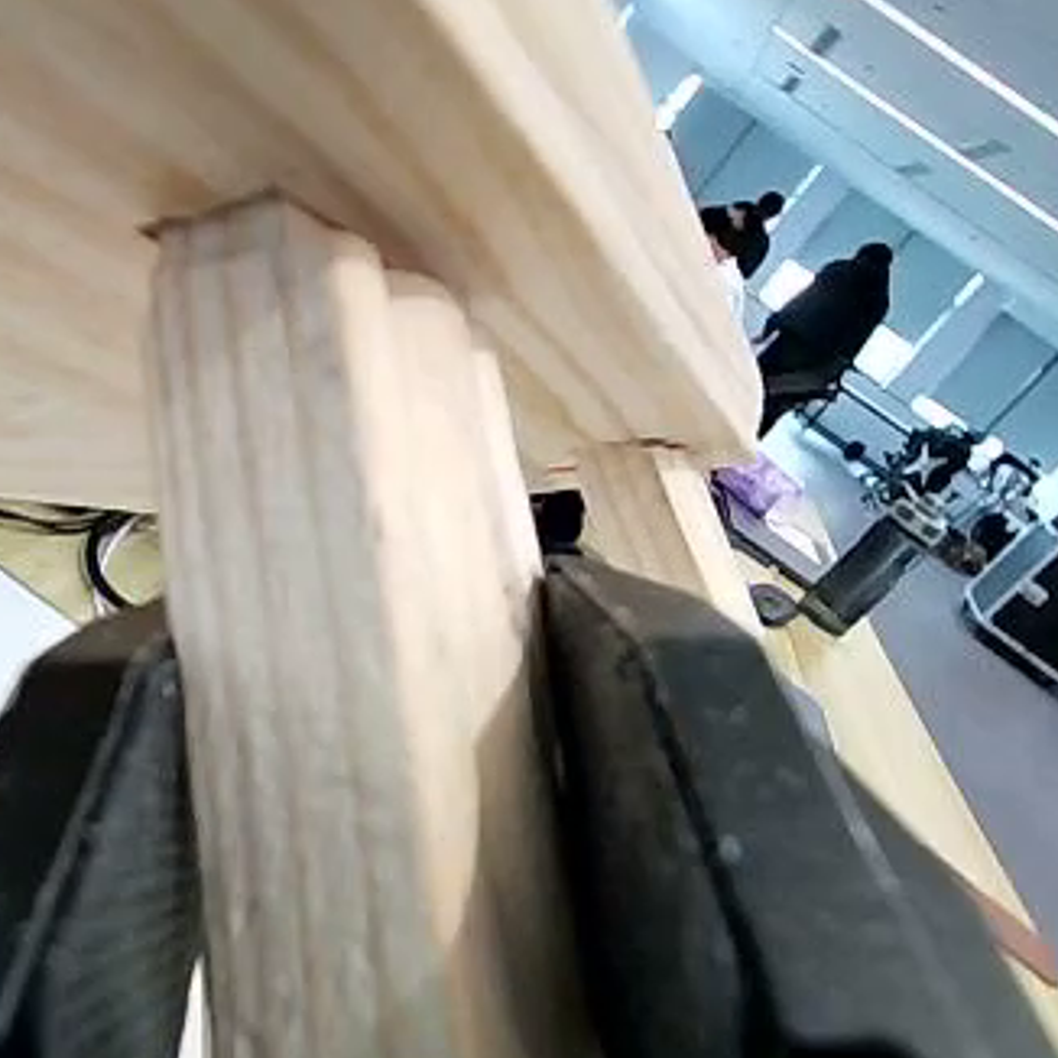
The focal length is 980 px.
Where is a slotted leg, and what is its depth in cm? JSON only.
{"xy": [404, 1046], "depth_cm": 6.4}
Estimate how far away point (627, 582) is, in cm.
8.2
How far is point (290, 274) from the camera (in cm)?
7.5
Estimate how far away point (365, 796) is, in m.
0.067
